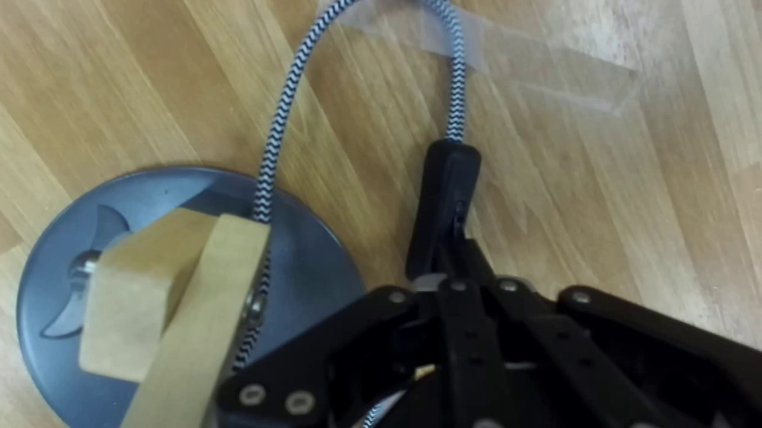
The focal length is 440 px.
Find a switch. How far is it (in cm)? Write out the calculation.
Location: (443, 195)
Endpoints: (418, 206), (466, 217)
Size in pixels = √((466 − 418)² + (217 − 206)²) = 49 px
True size ≈ 1.9 cm
Depth = focal length × true size / size in pixels = 440 × 1.9 / 49 = 17.1 cm
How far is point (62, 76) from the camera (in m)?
0.16
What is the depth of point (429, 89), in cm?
17.1
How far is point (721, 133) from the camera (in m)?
0.18
